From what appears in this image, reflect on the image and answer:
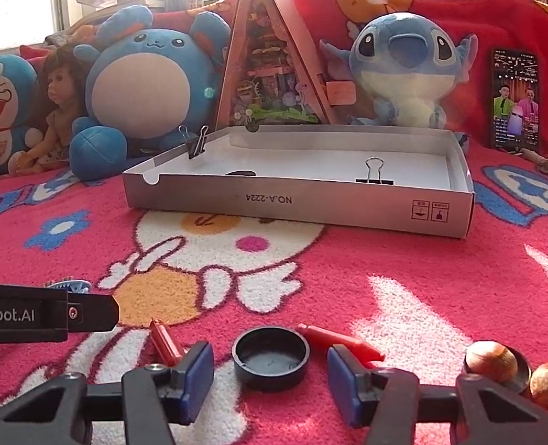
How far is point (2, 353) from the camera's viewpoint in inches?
6.90

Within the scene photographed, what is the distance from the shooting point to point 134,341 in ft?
0.602

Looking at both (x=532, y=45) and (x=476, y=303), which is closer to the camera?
(x=476, y=303)

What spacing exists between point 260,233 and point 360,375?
7.71 inches

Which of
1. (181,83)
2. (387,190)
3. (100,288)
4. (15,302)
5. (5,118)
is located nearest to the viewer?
(15,302)

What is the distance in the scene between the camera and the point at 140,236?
29.9 centimetres

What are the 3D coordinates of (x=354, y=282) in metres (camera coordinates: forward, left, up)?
(0.222, -0.047, -0.035)

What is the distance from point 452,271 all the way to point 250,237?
0.142 metres

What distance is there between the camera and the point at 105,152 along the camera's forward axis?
0.453m

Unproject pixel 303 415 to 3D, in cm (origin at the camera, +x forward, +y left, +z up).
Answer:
(13.9, -1.2, -7.5)

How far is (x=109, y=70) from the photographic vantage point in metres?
0.492

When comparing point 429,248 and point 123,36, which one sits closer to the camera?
point 429,248

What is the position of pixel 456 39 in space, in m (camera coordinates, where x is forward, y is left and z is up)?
(0.493, -0.269, 0.279)

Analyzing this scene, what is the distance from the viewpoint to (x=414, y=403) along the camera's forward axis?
0.243ft

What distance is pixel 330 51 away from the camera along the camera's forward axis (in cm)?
52.3

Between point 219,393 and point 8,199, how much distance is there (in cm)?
46.5

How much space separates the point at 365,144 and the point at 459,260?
0.266 metres

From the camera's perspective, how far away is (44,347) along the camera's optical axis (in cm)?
17.8

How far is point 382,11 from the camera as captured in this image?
0.507 metres

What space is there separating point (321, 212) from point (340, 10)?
41.4 centimetres

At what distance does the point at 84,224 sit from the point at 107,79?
0.265 metres

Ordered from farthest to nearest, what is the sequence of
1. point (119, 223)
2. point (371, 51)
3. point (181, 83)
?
point (181, 83) → point (371, 51) → point (119, 223)

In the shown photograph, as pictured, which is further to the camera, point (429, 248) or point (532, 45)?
point (532, 45)
